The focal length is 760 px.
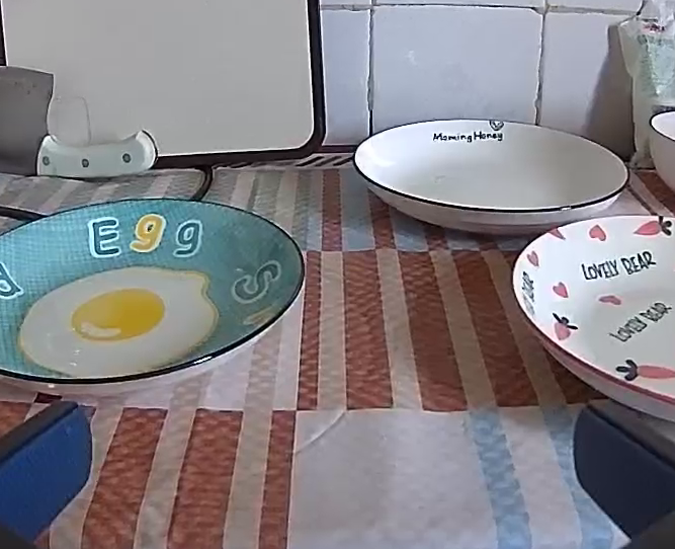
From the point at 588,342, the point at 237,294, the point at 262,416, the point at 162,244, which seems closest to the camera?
the point at 262,416

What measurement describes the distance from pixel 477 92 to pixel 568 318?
12.45 inches

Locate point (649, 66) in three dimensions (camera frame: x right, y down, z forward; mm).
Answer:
(268, -175, 592)

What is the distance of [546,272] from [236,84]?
31.0cm

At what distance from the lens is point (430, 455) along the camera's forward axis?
0.305 m

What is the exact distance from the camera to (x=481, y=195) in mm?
548

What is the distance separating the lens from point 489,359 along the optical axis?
0.367 m

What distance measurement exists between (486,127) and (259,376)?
0.350m

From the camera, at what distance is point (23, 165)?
59.5cm

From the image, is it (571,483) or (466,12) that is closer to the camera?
(571,483)

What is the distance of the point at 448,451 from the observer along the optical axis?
30.6cm

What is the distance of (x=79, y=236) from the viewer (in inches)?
17.63

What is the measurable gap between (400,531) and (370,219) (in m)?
0.282

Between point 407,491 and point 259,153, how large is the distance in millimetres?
380

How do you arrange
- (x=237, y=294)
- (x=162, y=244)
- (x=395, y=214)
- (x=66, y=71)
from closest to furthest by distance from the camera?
(x=237, y=294) < (x=162, y=244) < (x=395, y=214) < (x=66, y=71)

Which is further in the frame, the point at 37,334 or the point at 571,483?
the point at 37,334

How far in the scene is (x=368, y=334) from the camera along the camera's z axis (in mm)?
388

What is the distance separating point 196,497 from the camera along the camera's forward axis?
11.12 inches

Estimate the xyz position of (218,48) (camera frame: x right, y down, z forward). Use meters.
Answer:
(-0.094, -0.178, 0.575)

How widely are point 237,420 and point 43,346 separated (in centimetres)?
11.3

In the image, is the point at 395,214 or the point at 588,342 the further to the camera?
the point at 395,214

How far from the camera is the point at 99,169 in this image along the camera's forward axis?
1.875 feet

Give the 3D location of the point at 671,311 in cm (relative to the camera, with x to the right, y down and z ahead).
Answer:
(18.2, 2.2, 38.5)
